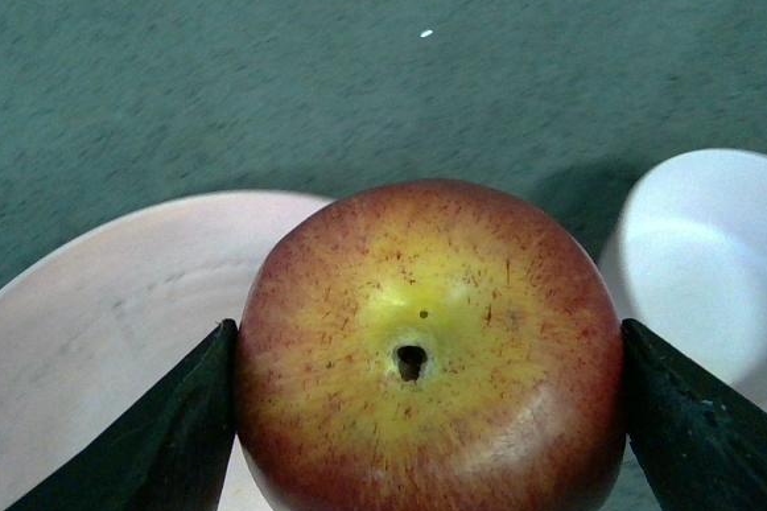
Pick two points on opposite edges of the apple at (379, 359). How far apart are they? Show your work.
Real size ≈ 6.5 cm
Opposite edges: (235, 359), (622, 359)
Size in pixels = 622 − 235 = 387 px
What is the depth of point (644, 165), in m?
0.27
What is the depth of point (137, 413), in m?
0.07
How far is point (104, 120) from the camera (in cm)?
25.3
